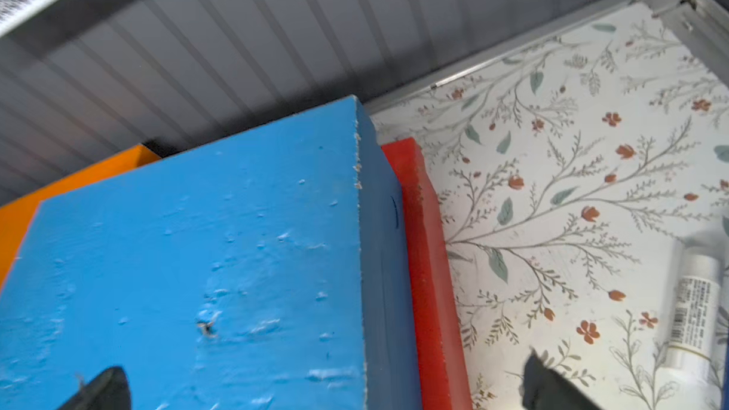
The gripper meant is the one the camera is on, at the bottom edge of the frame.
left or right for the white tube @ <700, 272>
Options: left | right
right
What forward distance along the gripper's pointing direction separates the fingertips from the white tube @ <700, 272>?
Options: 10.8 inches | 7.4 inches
7.4 inches
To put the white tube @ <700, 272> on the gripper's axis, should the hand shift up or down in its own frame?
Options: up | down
down
